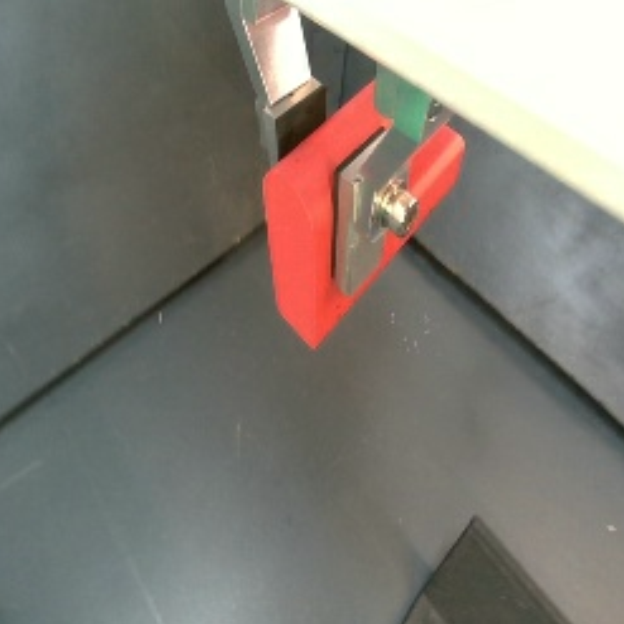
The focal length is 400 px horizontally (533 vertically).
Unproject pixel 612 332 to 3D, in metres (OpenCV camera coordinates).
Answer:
(0.189, 0.010, 0.248)

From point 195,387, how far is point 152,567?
0.261ft

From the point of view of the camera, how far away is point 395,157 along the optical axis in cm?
10.6

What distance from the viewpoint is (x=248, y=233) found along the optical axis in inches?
11.88

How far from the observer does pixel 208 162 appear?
280 mm

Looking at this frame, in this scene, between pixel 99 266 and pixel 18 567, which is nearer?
pixel 18 567

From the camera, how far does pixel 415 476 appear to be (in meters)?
0.23

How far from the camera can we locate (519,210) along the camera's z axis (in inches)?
10.85

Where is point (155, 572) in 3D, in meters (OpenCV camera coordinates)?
(-0.080, 0.100, 0.197)

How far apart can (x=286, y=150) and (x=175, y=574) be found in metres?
0.17

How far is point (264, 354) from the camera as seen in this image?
26.2 centimetres

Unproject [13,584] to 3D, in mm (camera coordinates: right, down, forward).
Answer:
(-148, 101, 190)

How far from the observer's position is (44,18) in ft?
0.73

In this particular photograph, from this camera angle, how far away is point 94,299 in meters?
0.24

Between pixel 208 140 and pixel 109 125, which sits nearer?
pixel 109 125

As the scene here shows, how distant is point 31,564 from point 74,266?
12.4 cm

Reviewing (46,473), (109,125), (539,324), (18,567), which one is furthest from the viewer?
(539,324)

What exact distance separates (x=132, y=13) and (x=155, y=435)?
0.654 feet

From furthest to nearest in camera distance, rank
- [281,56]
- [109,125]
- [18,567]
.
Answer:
[109,125]
[18,567]
[281,56]

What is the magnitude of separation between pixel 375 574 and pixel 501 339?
6.09 inches

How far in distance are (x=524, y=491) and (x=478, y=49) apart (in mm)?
225

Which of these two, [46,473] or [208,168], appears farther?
[208,168]

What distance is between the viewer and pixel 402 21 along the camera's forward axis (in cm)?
6.8
